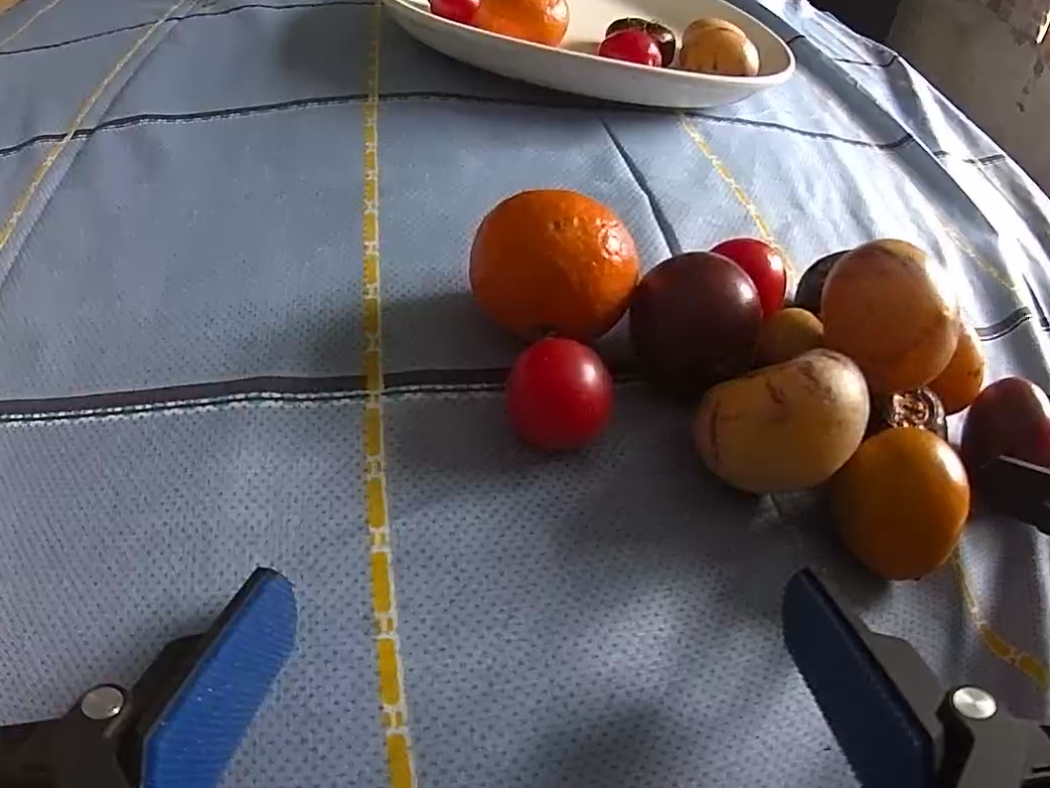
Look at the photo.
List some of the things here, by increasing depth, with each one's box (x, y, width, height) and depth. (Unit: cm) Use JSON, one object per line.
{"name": "yellow-orange round fruit", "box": [829, 427, 141, 153], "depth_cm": 12.8}
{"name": "small potato", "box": [693, 349, 176, 145], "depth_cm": 13.0}
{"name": "red cherry tomato", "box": [506, 338, 107, 113], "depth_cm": 14.1}
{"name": "yellow-orange round fruit", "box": [819, 239, 140, 155], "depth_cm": 14.2}
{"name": "yellow-orange round fruit", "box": [469, 190, 171, 152], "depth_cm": 14.7}
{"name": "yellow-orange round fruit", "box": [928, 322, 58, 92], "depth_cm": 16.8}
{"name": "small potato", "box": [756, 307, 68, 60], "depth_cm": 17.3}
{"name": "red cherry tomato", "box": [712, 237, 76, 79], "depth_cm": 18.0}
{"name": "red cherry tomato", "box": [597, 28, 66, 39], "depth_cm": 25.8}
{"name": "small potato", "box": [675, 19, 85, 58], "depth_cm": 27.6}

